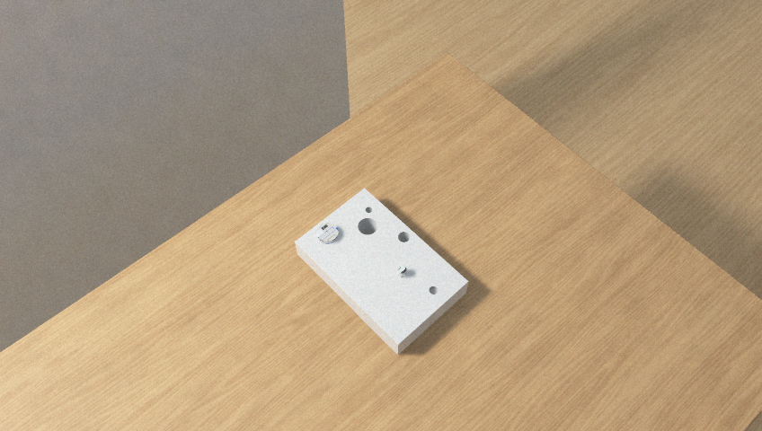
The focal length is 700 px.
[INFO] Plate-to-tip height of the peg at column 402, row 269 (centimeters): 1.2
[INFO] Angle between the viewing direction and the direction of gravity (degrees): 32
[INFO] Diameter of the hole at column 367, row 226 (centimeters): 2.6
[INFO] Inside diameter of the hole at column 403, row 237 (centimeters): 1.6
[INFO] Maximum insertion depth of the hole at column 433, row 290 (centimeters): 0.9
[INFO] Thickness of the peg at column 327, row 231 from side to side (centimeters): 2.8
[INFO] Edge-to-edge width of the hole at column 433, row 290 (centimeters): 1.1
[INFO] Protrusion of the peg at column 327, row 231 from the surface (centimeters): 0.8
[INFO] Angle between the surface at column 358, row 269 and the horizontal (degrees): 0
